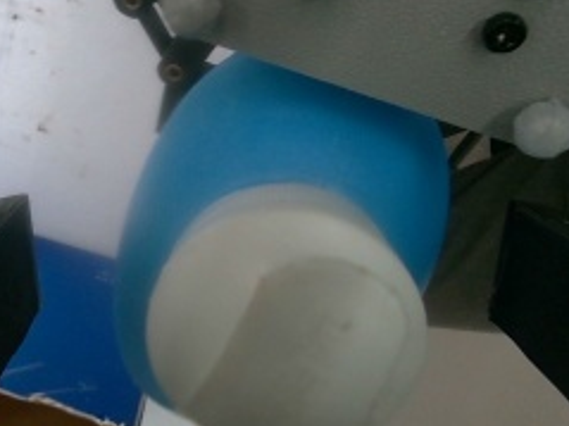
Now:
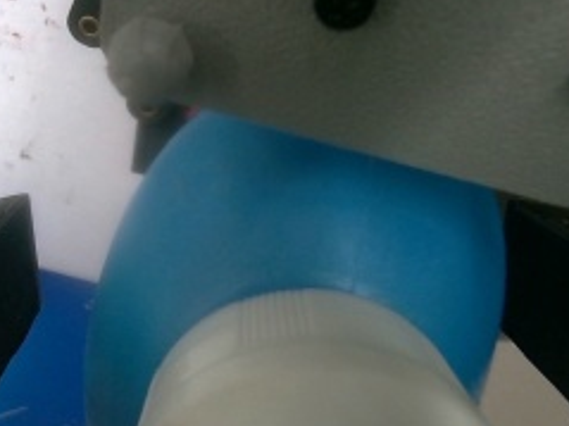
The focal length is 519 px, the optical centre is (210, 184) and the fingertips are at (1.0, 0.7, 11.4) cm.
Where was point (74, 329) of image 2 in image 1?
[91, 298]
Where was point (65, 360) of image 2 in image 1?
[79, 324]
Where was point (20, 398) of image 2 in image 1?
[36, 355]
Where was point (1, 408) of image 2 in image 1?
[18, 363]
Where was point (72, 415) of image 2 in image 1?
[84, 373]
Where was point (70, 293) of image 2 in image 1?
[84, 265]
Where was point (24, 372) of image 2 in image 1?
[40, 332]
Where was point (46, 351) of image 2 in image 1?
[61, 315]
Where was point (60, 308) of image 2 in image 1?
[75, 277]
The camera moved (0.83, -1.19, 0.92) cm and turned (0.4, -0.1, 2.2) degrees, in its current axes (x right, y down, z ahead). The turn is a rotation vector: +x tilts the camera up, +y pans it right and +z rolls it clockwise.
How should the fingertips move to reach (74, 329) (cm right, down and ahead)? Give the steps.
In image 1: (91, 298)
Lens distortion: small
Without the rotation = (91, 298) rotated by (-0.4, 0.1, -2.2) degrees = (96, 306)
Disparity in y = 306 − 329 = -23 px
Pixels from centre = 306 − 184 = 122 px
Depth = (focal length × move down − pixels from centre × move ahead) / disparity = (519 × (-1.19) − 122 × 0.92) / (-23) = (-617.61 − 112.24) / (-23) = -729.85 / (-23) = 31.7 cm
Right of the camera = (x − centre x) × depth / focal length = (74 − 210) × 31.7 / 519 = -8.3 cm
Down from the camera = (y − centre y) × depth / focal length = (329 − 184) × 31.7 / 519 = 8.9 cm
From the fingertips = (right, down, depth) − fingertips = (-8.3, 8.9, 31.7) − (1.0, 0.7, 11.4) = (-9.3, 8.2, 20.3) cm
Between the fingers? no
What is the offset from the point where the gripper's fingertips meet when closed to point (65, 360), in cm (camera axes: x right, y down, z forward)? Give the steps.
In image 1: (79, 324)
Lens distortion: small
Without the rotation = (79, 324) rotated by (-0.4, 0.1, -2.2) degrees = (85, 333)
Disparity in y = 333 − 360 = -27 px
Pixels from centre = 333 − 184 = 149 px
Depth = (focal length × move down − pixels from centre × move ahead) / disparity = (519 × (-1.19) − 149 × 0.92) / (-27) = (-617.61 − 137.08) / (-27) = -754.69 / (-27) = 28.0 cm
Right of the camera = (x − centre x) × depth / focal length = (65 − 210) × 28.0 / 519 = -7.8 cm
Down from the camera = (y − centre y) × depth / focal length = (360 − 184) × 28.0 / 519 = 9.5 cm
From the fingertips = (right, down, depth) − fingertips = (-7.8, 9.5, 28.0) − (1.0, 0.7, 11.4) = (-8.8, 8.8, 16.6) cm
Between the fingers? no
